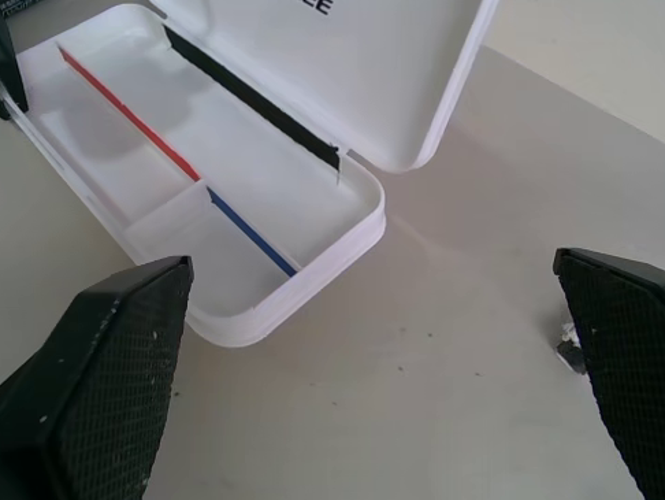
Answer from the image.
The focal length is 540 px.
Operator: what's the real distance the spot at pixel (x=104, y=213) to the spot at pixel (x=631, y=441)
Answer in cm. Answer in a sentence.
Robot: It comes to 21.8 cm.
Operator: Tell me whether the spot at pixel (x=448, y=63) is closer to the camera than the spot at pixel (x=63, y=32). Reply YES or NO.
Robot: YES
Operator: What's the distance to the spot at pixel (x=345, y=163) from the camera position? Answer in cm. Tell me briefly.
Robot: Roughly 24.9 cm from the viewpoint.
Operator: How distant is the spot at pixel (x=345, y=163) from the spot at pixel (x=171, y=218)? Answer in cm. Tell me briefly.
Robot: 8.3 cm or so.
